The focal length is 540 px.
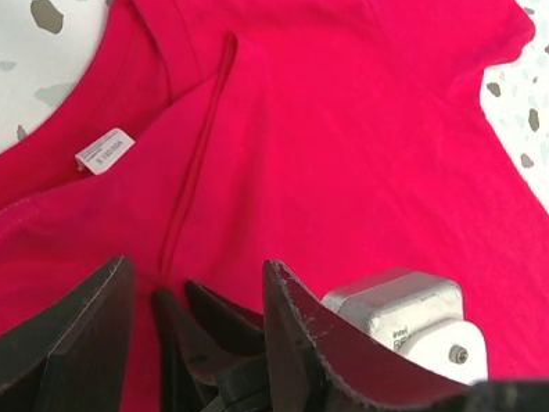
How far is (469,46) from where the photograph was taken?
0.438 m

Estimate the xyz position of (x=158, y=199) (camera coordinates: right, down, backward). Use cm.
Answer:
(-6.4, -0.4, -29.5)

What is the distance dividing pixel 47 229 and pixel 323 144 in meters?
0.191

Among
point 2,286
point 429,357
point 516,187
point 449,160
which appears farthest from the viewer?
point 516,187

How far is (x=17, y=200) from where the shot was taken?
0.257m

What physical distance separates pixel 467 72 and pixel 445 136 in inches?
2.22

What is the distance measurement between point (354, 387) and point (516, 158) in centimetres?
46.8

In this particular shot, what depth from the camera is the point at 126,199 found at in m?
0.283

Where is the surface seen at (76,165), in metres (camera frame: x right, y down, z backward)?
(-0.102, -0.021, -0.271)

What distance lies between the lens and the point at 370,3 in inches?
14.62

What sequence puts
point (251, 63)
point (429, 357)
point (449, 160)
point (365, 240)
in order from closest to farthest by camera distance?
1. point (429, 357)
2. point (251, 63)
3. point (365, 240)
4. point (449, 160)

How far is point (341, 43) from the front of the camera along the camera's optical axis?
0.365m

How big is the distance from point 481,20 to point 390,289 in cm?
34.9

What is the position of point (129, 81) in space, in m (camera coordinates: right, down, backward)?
(-0.078, -0.068, -0.284)

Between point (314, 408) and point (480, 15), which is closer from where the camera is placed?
point (314, 408)

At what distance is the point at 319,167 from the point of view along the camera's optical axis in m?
0.364

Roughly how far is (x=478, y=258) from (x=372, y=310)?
1.099ft

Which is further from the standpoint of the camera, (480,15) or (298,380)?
(480,15)

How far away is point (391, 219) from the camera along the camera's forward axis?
1.330 feet

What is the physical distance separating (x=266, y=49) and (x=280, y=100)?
0.033 m

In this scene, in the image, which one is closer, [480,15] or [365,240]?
[365,240]

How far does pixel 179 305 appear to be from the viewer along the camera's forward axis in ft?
0.916

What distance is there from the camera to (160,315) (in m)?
0.285
